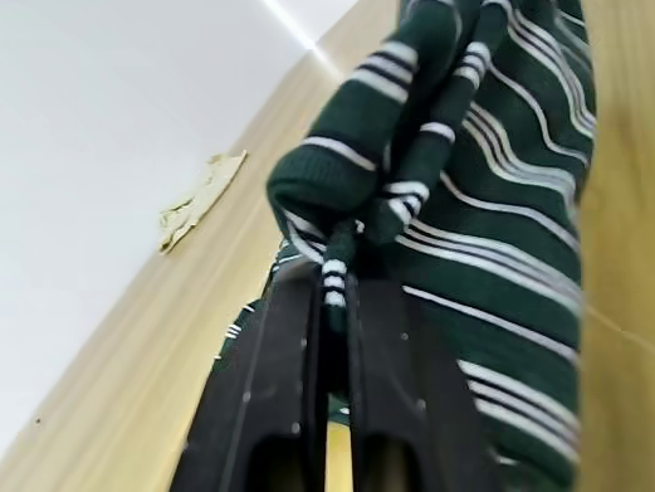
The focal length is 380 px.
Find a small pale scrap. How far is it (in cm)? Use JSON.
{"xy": [189, 209], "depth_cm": 71.3}
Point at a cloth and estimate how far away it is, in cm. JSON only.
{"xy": [463, 199], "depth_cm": 10.9}
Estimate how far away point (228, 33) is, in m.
0.893
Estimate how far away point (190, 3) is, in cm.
84.6
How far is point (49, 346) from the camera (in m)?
0.590
